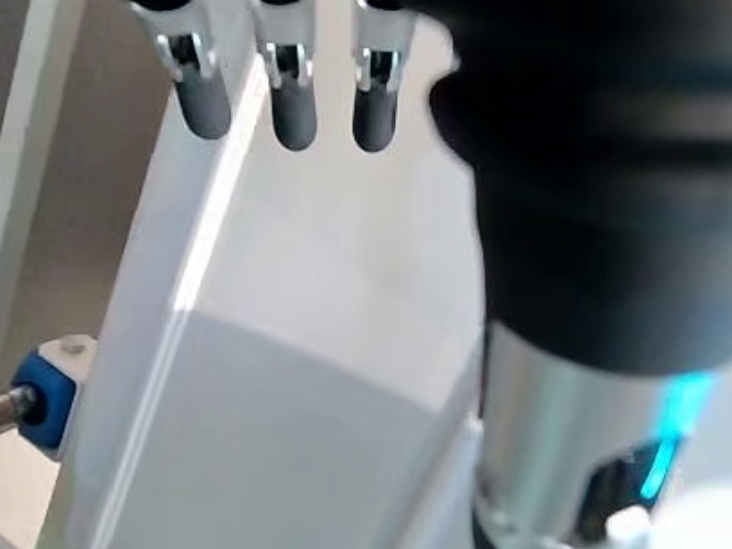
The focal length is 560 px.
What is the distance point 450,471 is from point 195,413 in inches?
4.16

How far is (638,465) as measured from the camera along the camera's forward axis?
0.237 feet

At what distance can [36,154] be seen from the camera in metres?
0.457

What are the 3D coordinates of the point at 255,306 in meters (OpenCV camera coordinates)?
(-0.043, 0.012, 0.211)

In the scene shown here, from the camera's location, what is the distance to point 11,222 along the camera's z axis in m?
0.459

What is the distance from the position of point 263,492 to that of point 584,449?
160 millimetres

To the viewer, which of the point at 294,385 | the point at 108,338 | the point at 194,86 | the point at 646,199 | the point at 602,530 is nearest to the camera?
the point at 646,199

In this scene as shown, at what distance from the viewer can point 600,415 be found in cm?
6.8

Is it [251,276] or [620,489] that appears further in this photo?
[251,276]

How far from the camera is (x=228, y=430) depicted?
0.212 m

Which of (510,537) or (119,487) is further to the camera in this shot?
(119,487)

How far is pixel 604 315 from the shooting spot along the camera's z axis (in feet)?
0.201

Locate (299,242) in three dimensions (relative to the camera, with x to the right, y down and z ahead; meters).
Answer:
(-0.024, -0.012, 0.205)

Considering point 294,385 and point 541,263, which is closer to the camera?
point 541,263

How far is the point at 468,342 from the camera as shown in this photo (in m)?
0.179

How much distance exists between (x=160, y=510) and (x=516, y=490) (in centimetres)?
19.2

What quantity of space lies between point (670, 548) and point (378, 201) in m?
0.146

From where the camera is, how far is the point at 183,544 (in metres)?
0.217

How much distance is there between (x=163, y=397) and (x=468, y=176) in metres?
0.149

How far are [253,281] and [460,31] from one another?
0.162m

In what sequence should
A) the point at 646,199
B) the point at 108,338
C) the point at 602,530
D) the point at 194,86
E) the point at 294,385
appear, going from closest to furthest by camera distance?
1. the point at 646,199
2. the point at 602,530
3. the point at 194,86
4. the point at 294,385
5. the point at 108,338

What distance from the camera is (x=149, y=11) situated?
12.6 cm

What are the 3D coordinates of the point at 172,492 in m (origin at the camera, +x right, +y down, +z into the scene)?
(-0.080, 0.090, 0.221)
